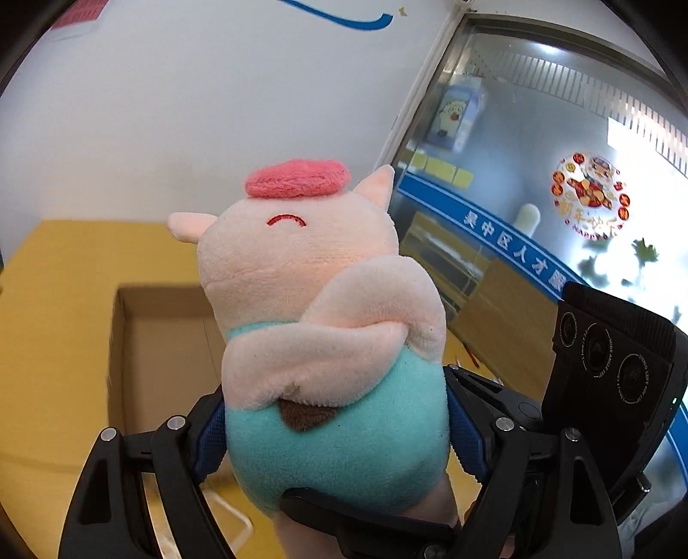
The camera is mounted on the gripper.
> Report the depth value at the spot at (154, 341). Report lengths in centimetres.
39.2 centimetres
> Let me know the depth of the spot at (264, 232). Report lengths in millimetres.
110 millimetres
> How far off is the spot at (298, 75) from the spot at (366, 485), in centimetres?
100.6 centimetres
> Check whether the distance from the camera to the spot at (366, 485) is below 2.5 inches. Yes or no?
No
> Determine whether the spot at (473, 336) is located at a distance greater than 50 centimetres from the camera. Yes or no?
Yes
